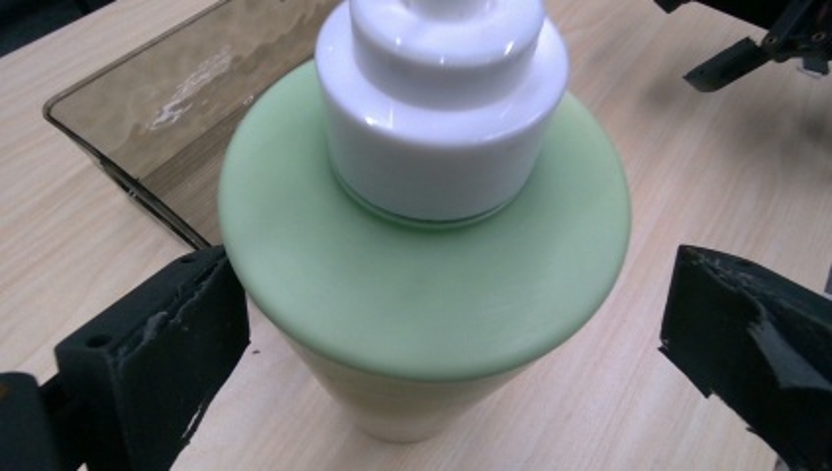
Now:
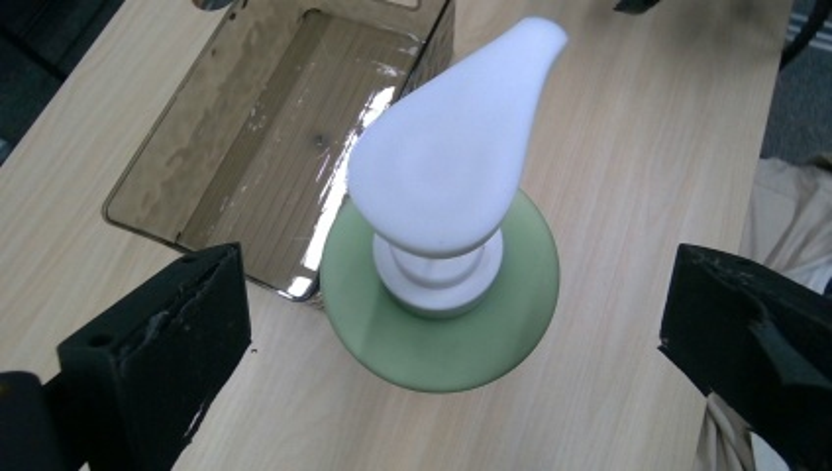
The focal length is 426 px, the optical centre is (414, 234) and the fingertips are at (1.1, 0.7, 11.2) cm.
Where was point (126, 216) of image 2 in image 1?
[78, 125]
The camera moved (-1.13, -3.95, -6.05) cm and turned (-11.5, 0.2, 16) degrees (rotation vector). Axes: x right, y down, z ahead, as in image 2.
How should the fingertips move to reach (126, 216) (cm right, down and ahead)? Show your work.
In image 1: (78, 125)
Lens distortion: small
With the camera's turn undone = (78, 125) rotated by (11.5, -0.2, -16) degrees = (28, 135)
Shift in x = 28 - 126 = -98 px
Pixels from centre = 28 - 414 = -386 px
Depth = (focal length * move right - pixels from centre * move ahead) / shift = (426 * (-1.13) - (-386) * (-6.05)) / (-98) = (-481.38 - 2335.3) / (-98) = -2816.68 / (-98) = 28.7 cm
Right of the camera = (x - centre x) * depth / focal length = (126 - 414) * 28.7 / 426 = -19.4 cm
Down from the camera = (y - centre y) * depth / focal length = (216 - 234) * 28.7 / 426 = -1.2 cm
From the fingertips = (right, down, depth) - fingertips = (-19.4, -1.2, 28.7) - (1.1, 0.7, 11.2) = (-20.5, -1.9, 17.5) cm
If I closed now, would that point be between the fingertips? no
